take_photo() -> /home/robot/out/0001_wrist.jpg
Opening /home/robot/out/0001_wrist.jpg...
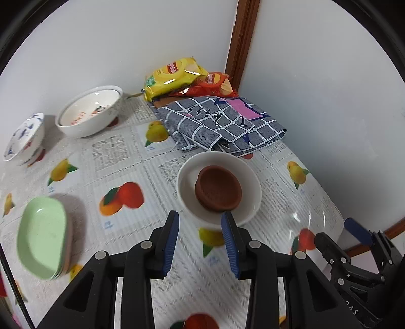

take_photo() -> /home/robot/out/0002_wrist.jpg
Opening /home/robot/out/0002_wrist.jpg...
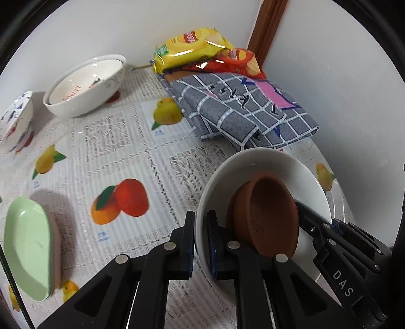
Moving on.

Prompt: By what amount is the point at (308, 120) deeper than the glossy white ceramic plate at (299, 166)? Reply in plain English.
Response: Looks like 13.3 centimetres.

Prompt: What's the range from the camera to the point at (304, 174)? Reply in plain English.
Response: 11.9 centimetres or so.

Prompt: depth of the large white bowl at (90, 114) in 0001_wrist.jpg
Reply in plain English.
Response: The depth is 34.0 centimetres.

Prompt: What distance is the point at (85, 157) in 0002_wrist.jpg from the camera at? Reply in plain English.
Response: It's roughly 19.4 centimetres from the lens.

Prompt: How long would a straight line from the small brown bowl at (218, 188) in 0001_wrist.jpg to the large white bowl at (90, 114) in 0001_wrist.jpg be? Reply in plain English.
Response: Best guess: 41.2 centimetres.

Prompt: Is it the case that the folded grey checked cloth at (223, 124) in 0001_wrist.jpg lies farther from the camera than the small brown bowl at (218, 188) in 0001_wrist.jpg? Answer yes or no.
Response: Yes

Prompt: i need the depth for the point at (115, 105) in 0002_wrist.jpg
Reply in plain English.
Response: Estimated at 24.9 centimetres.

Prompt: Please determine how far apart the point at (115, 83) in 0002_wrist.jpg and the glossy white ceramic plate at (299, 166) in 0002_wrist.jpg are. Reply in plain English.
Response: Roughly 30.3 centimetres.

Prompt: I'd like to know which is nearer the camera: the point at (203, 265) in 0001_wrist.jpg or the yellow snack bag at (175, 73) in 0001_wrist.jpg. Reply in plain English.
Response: The point at (203, 265) in 0001_wrist.jpg is closer.

